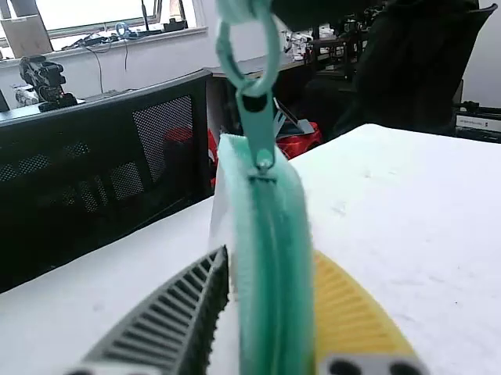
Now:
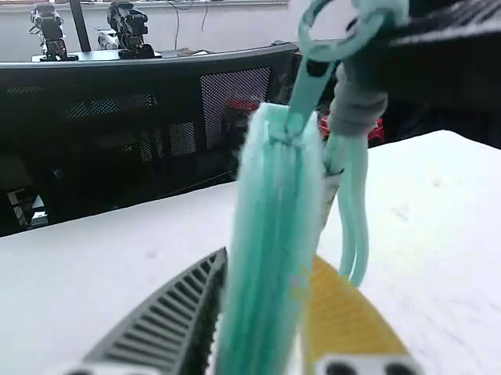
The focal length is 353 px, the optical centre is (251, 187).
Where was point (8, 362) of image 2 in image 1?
out of view
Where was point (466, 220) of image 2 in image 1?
[397, 203]
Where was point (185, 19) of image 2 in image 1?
[106, 62]
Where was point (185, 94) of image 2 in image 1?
[117, 136]
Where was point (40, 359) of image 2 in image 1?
out of view
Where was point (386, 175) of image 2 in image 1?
[322, 177]
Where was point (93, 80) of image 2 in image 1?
[17, 139]
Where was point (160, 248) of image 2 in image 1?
[117, 294]
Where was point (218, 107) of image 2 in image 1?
[153, 143]
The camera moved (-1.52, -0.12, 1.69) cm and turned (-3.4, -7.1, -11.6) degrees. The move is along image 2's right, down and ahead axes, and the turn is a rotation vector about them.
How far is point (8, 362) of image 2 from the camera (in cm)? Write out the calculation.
Same point in image 1: out of view, so can't triangulate
Estimated depth ≈ 30.3 cm
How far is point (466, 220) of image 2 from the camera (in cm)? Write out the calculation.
Same point in image 1: (397, 203)
Lens distortion: small
With the camera's turn undone = (397, 203) rotated by (3.4, 7.1, 11.6) degrees = (446, 218)
Shift in x = 446 - 466 = -20 px
Pixels from centre = 446 - 251 = 195 px
Depth = (focal length × move right - pixels from centre × move ahead) / shift = (353 × (-1.52) - 195 × 1.69) / (-20) = (-536.56 - 329.55) / (-20) = -866.11 / (-20) = 43.3 cm
